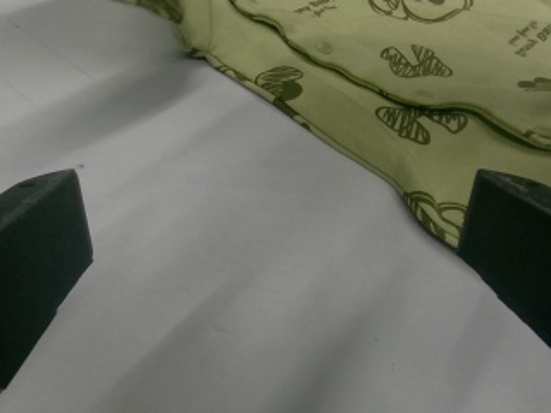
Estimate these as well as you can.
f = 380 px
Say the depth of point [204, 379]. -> 4.3 in
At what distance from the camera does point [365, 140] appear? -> 6.7 in
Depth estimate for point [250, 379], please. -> 4.4 in
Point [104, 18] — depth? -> 8.6 in
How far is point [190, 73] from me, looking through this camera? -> 7.7 in
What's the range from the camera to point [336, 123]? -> 6.9 in
